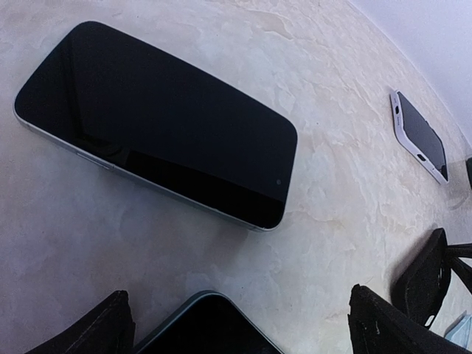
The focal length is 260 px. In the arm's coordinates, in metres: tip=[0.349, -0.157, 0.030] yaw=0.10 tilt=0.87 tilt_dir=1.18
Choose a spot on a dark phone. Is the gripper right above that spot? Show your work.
Dark phone: at (209, 326)
Where the gripper would land: (217, 298)
Gap right in the image ≈ -0.004 m
Gap up in the image ≈ -0.014 m
Image right, in the arm's axes = (cos(yaw), sin(yaw)) = (cos(0.10), sin(0.10)) = (0.995, 0.100)
Image up, in the arm's axes = (-sin(yaw), cos(yaw)) = (-0.100, 0.995)
Move = gap right * image right + gap up * image up = -0.004 * (0.995, 0.100) + (-0.014) * (-0.100, 0.995) = (-0.003, -0.014) m
New position = tip + move = (0.349, -0.157) + (-0.003, -0.014) = (0.346, -0.171) m
Distance to move = sqrt((-0.003)^2 + (-0.014)^2) = 0.014 m
Lined up (within 0.02 m)? 0.014 < 0.02, so yes
